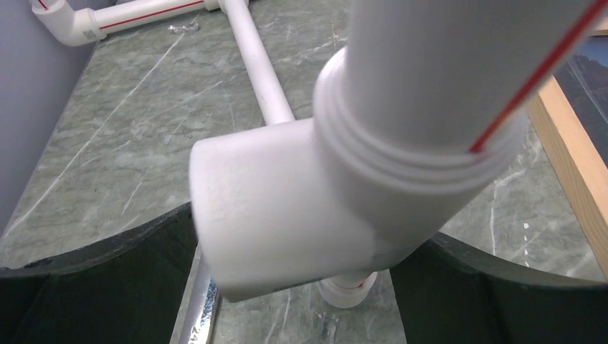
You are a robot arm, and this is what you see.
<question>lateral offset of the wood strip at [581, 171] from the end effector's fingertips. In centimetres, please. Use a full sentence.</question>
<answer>Centering the tool tip on the wood strip at [581, 171] calls for a sideways translation of 20.8 centimetres right.</answer>
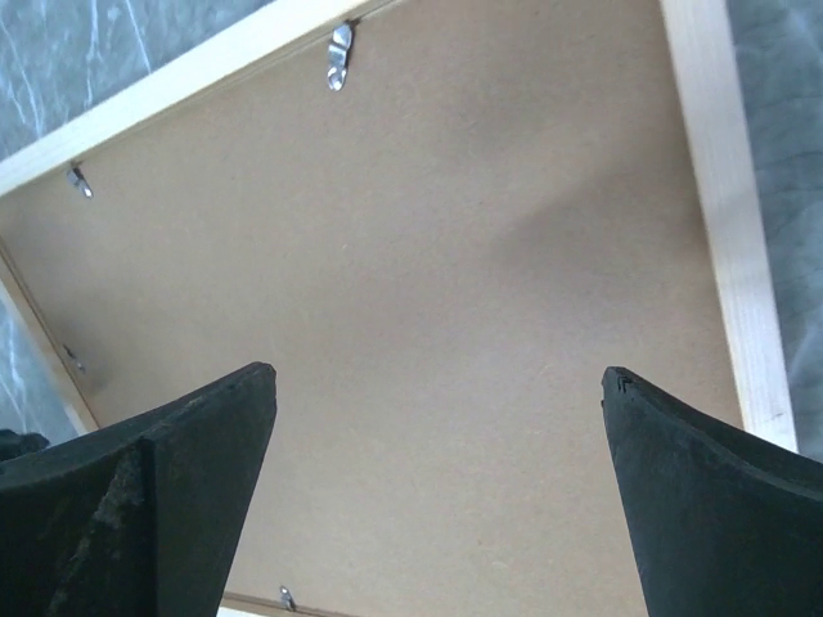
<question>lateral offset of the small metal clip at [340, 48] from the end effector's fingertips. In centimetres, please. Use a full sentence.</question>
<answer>Centering the tool tip on the small metal clip at [340, 48] calls for a sideways translation of 4.0 centimetres left.</answer>
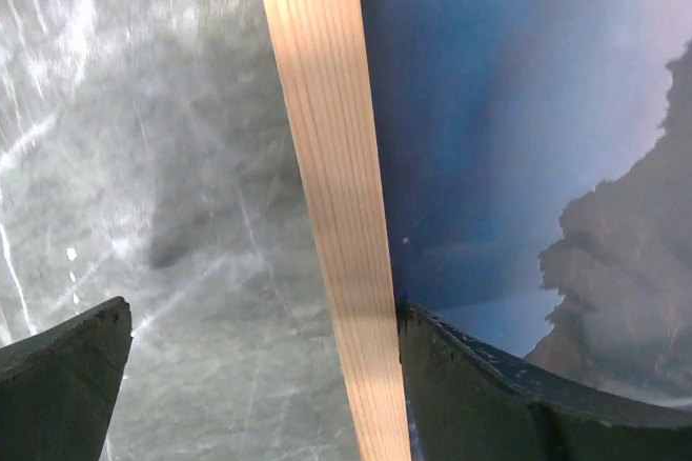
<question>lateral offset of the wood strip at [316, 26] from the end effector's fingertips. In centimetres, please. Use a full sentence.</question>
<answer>Centering the tool tip on the wood strip at [316, 26] calls for a sideways translation of 1.3 centimetres right.</answer>
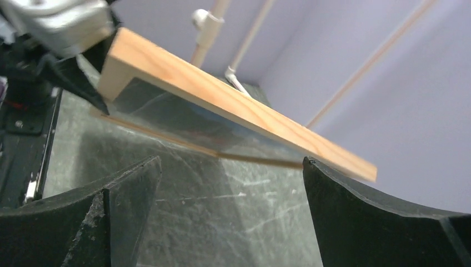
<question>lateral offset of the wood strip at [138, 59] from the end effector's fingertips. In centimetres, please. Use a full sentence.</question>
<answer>Centering the tool tip on the wood strip at [138, 59] calls for a sideways translation of 6.4 centimetres left.</answer>
